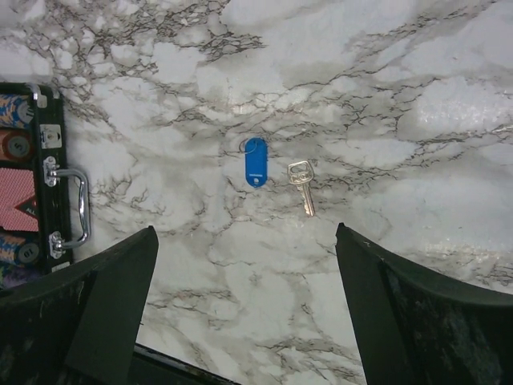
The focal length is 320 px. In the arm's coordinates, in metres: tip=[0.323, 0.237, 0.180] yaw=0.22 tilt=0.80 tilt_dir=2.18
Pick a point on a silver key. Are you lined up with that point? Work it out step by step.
Silver key: at (300, 172)
Spot straight below the gripper: (314, 191)
Error right in the image ≈ -0.014 m
Error up in the image ≈ 0.019 m
Image right, in the arm's axes = (cos(yaw), sin(yaw)) = (cos(0.22), sin(0.22)) = (0.976, 0.218)
Image up, in the arm's axes = (-sin(yaw), cos(yaw)) = (-0.218, 0.976)
Move = error right × image right + error up × image up = -0.014 × (0.976, 0.218) + 0.019 × (-0.218, 0.976) = (-0.018, 0.015) m
Goal = tip + move = (0.323, 0.237) + (-0.018, 0.015) = (0.305, 0.252) m
Distance to move = √((-0.018)² + 0.015²) = 0.023 m
Lined up (within 0.02 m)? 0.023 ≥ 0.02, so no
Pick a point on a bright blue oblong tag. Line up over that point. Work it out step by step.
Bright blue oblong tag: at (255, 148)
Spot straight below the gripper: (314, 191)
Error right in the image ≈ -0.059 m
Error up in the image ≈ 0.041 m
Image right, in the arm's axes = (cos(yaw), sin(yaw)) = (cos(0.22), sin(0.22)) = (0.976, 0.218)
Image up, in the arm's axes = (-sin(yaw), cos(yaw)) = (-0.218, 0.976)
Move = error right × image right + error up × image up = -0.059 × (0.976, 0.218) + 0.041 × (-0.218, 0.976) = (-0.067, 0.027) m
Goal = tip + move = (0.323, 0.237) + (-0.067, 0.027) = (0.256, 0.264) m
Distance to move = √((-0.067)² + 0.027²) = 0.072 m
Lined up before the move (within 0.02 m)? 0.072 ≥ 0.02, so no
